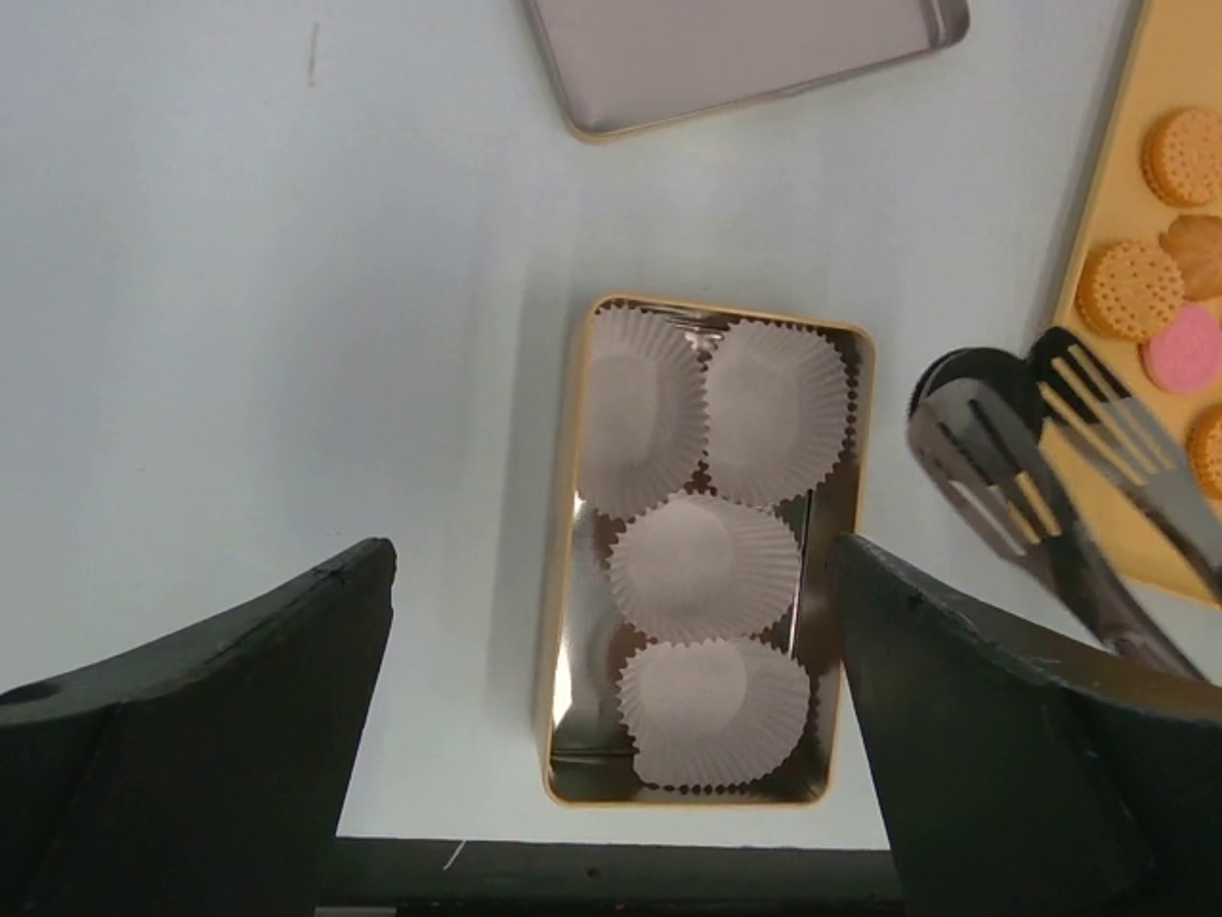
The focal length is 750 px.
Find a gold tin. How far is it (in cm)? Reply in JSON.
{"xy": [587, 639], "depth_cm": 30.1}
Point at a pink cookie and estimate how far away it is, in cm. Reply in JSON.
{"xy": [1180, 358], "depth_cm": 36.7}
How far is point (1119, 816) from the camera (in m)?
0.064
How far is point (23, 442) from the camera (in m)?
0.278
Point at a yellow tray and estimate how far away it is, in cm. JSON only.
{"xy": [1173, 71], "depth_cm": 36.5}
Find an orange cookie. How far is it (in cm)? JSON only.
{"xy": [1131, 285], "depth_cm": 35.3}
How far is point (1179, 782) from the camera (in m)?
0.057
